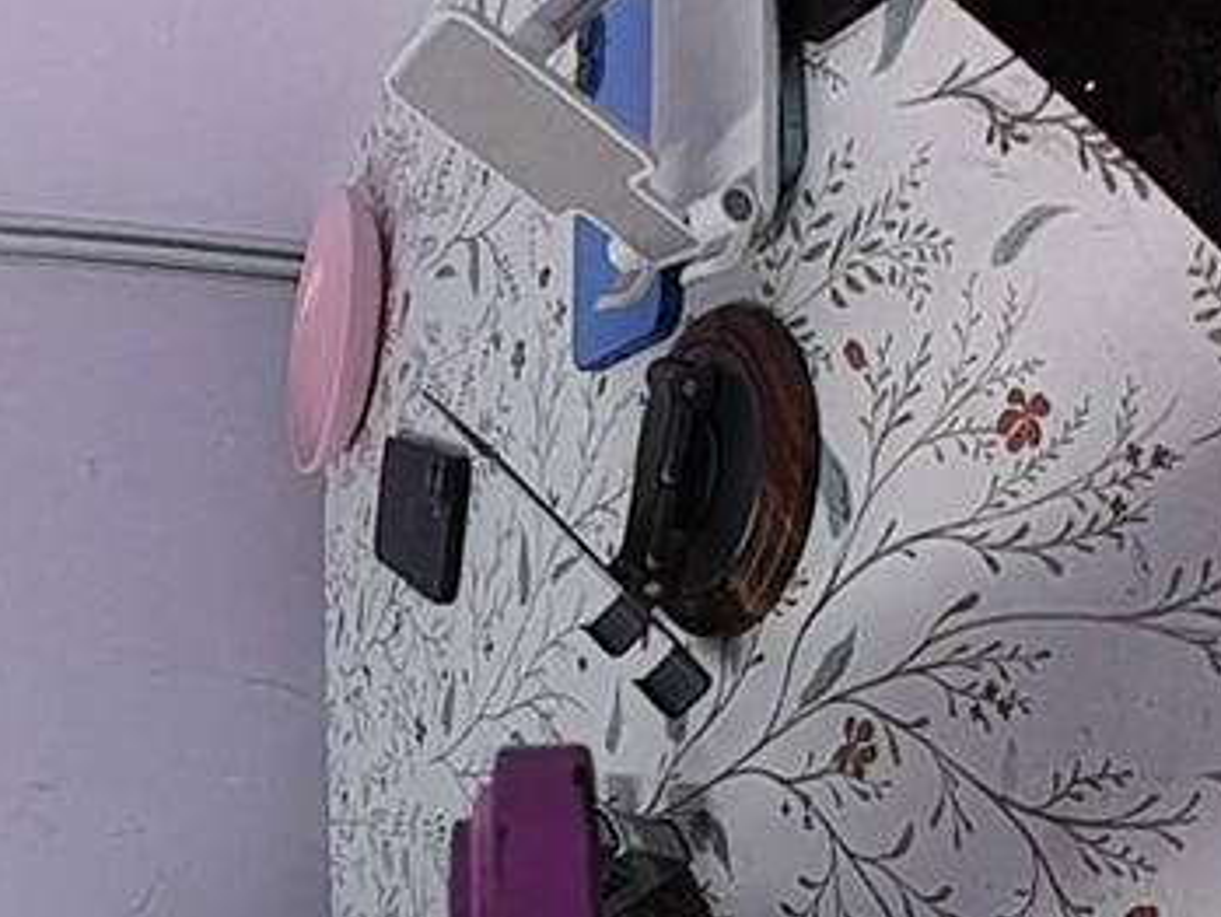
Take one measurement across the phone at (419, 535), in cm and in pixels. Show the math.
Physical span ~ 7.2 cm
Edges: (414, 586), (430, 443)
Span in pixels = sqrt((430 - 414)**2 + (586 - 443)**2) = 144 px
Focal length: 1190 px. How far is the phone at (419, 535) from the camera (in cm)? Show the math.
Distance = focal length * physical span / span in pixels = 1190 * 7.2 / 144 = 59.5 cm
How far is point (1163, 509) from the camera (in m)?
0.19
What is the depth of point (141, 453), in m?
0.90
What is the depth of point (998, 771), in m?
0.23
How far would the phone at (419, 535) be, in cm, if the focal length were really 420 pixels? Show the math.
Distance = focal length * physical span / span in pixels = 420 * 7.2 / 144 = 21.0 cm
